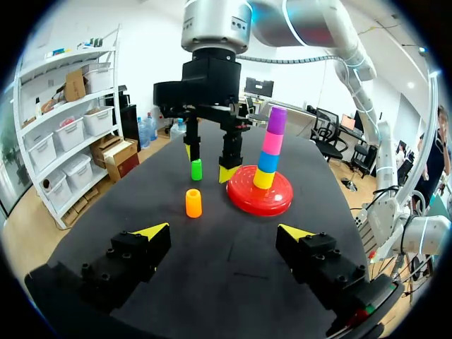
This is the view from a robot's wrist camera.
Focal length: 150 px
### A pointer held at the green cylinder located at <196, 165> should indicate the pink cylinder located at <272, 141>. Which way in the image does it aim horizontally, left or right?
right

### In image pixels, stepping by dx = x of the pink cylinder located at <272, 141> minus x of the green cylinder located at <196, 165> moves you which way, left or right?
right

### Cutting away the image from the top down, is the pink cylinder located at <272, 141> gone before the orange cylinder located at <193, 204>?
yes

